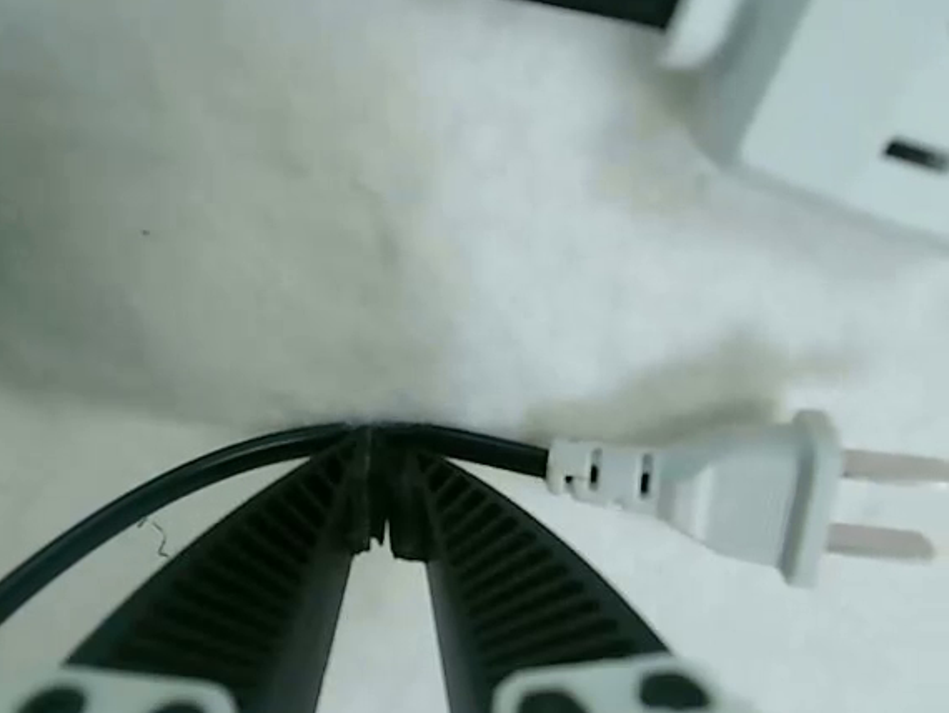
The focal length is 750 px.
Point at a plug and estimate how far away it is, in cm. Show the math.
Position in the image: (751, 492)
Endpoints: (722, 553), (771, 426)
Span in pixels = √((771 − 722)² + (553 − 426)²) = 136 px
True span ≈ 2.4 cm
Distance = focal length × true span / span in pixels = 750 × 2.4 / 136 = 13.2 cm
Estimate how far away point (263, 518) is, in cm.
10.8
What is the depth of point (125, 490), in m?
0.15
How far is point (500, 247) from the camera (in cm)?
12.9
